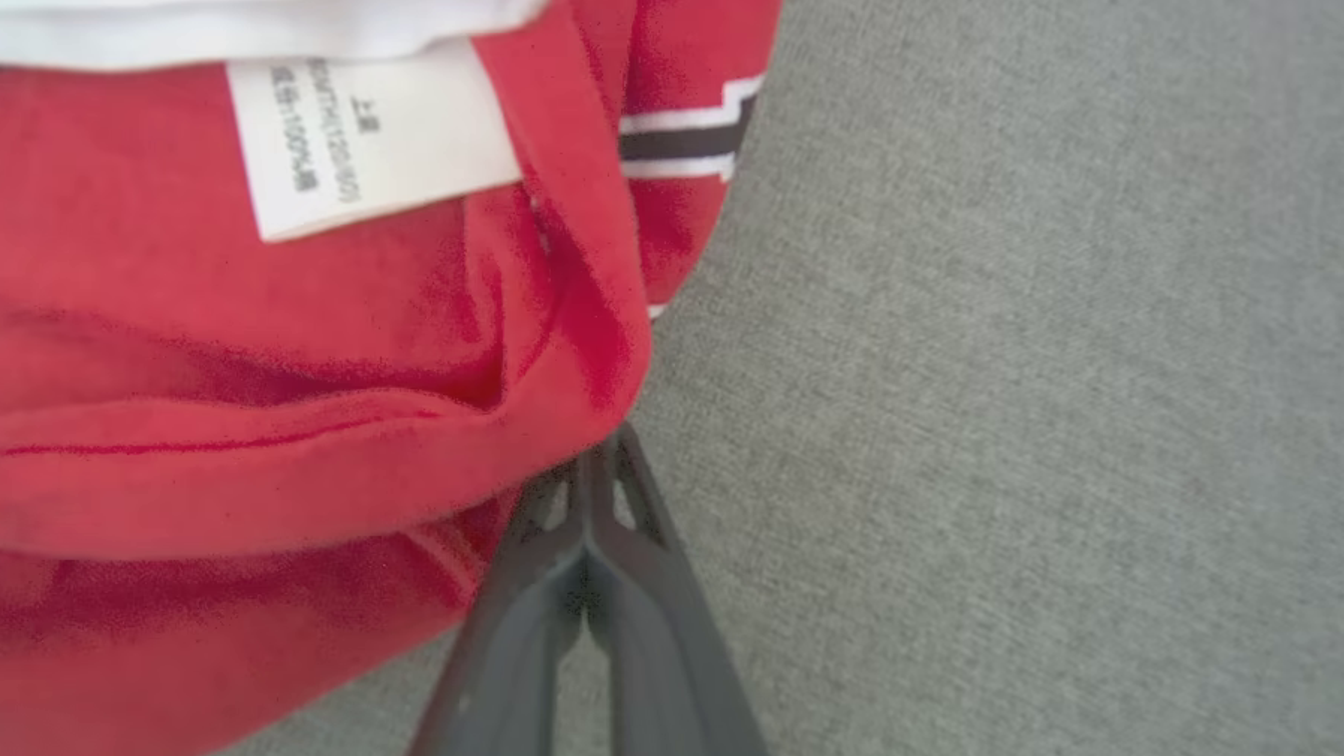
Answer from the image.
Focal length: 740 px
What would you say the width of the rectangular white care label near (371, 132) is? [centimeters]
1.8 centimeters.

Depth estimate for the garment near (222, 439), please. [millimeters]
79 millimeters.

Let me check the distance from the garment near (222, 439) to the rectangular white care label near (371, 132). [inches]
1.5 inches.

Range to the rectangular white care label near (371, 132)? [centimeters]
8.8 centimeters.

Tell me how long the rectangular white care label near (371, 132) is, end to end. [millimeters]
31 millimeters.

